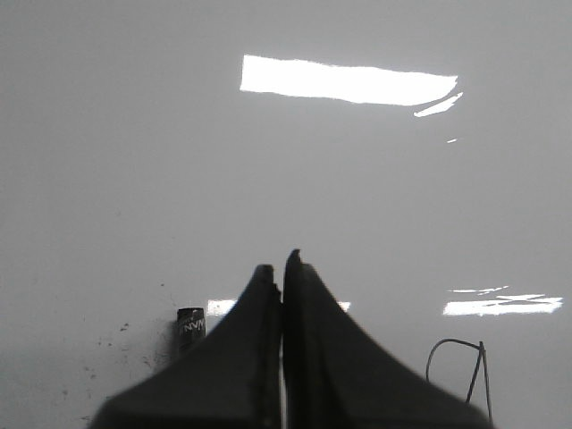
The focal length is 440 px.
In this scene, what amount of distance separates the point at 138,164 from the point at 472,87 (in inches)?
13.99

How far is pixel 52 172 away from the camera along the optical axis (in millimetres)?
362

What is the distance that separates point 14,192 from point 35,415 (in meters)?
0.168

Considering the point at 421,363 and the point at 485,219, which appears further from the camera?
the point at 485,219

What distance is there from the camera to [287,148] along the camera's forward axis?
0.417 metres

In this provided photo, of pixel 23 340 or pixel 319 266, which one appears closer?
pixel 23 340

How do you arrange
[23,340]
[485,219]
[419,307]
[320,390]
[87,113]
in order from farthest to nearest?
1. [485,219]
2. [419,307]
3. [87,113]
4. [23,340]
5. [320,390]

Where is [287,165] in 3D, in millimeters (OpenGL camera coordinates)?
(1, 27, -413)

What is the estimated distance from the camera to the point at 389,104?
45.3 cm

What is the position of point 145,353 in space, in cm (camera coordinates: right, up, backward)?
(-11.1, -12.4, -34.5)

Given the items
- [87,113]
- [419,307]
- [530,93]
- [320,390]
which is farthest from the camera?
[530,93]

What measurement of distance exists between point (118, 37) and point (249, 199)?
0.624 feet

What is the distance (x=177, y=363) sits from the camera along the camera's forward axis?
72 mm

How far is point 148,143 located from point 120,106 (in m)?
0.041

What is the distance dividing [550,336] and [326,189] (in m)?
0.261

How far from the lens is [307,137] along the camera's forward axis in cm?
42.5

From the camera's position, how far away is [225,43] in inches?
16.72

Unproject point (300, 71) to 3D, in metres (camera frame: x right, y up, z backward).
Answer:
(0.014, 0.122, -0.437)

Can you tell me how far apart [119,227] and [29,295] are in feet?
0.264

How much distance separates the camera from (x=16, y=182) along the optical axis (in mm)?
354

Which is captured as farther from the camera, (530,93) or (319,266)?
(530,93)

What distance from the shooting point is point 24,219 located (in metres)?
0.348

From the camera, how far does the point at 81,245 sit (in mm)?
354
